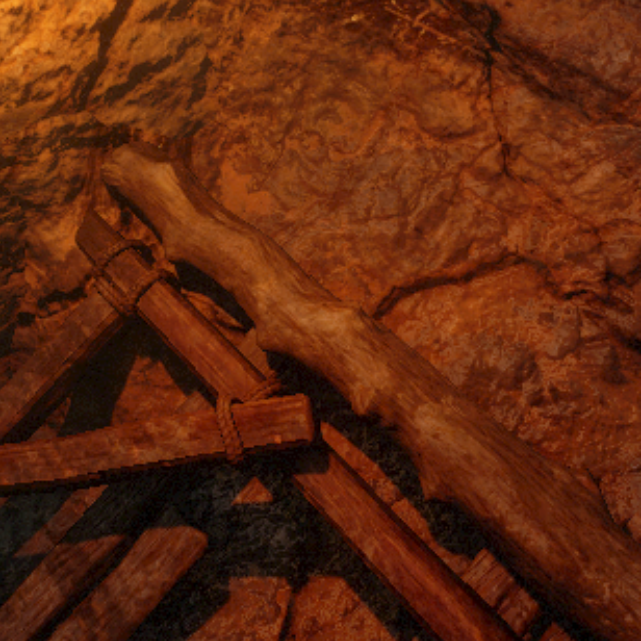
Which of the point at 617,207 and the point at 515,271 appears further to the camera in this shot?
the point at 515,271

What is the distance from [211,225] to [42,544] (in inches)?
80.2

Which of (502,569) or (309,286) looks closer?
(502,569)

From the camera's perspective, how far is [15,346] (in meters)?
3.75

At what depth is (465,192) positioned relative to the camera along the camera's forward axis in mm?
3461

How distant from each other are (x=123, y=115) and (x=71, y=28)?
0.66m

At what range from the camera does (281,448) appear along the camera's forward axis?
257 cm

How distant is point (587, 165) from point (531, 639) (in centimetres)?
200

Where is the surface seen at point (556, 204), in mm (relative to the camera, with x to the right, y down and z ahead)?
(1119, -580, 3269)

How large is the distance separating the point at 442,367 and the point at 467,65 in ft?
4.95

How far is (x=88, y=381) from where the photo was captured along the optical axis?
11.9 feet

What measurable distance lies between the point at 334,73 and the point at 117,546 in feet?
8.56

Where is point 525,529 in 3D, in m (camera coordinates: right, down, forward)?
(0.63, 0.62, 2.31)

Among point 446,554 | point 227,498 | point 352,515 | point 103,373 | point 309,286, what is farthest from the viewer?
point 103,373

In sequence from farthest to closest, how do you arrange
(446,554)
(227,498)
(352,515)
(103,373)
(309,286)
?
(103,373) → (227,498) → (446,554) → (309,286) → (352,515)

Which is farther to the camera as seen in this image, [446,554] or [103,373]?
[103,373]

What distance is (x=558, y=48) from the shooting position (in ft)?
11.6

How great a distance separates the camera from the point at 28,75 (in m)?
2.71

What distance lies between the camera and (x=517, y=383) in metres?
3.24

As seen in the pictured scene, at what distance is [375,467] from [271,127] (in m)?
1.92

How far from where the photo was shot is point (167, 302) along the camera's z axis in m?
3.07

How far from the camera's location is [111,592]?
2.93 metres

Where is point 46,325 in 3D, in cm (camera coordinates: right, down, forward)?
(-150, 1, 357)
